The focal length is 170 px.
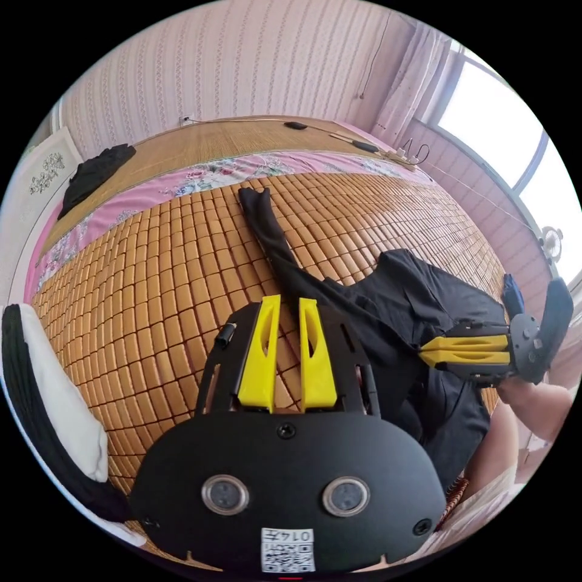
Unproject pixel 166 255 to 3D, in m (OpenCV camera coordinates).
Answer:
(-0.206, -0.069, 0.230)

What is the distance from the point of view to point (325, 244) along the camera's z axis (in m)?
0.29

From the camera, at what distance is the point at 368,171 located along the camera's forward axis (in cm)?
49.4

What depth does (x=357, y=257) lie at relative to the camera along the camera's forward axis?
0.938ft

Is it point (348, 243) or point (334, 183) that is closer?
point (348, 243)

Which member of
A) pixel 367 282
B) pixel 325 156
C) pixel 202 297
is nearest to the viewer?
pixel 202 297

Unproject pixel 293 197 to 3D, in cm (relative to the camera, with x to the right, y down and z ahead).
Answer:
(0.3, -21.7, 33.4)

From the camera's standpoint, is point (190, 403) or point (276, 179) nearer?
point (190, 403)

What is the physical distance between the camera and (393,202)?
41.3 cm

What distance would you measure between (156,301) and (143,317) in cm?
3.0

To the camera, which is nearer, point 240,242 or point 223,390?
point 223,390

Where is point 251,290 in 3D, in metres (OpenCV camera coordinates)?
(-0.056, -0.011, 0.228)

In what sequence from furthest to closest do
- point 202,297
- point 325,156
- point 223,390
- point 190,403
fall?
point 325,156
point 202,297
point 190,403
point 223,390

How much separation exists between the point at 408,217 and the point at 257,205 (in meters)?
0.42

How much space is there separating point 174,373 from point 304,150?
73.9 cm

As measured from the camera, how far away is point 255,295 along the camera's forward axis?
8.88 inches

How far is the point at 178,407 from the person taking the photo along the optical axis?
5.87 inches

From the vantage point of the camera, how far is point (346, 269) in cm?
27.0

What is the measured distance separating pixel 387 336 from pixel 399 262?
0.470 ft

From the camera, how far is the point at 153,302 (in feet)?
0.64

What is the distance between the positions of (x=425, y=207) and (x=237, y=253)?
0.67m

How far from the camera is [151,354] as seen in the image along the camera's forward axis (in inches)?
6.58
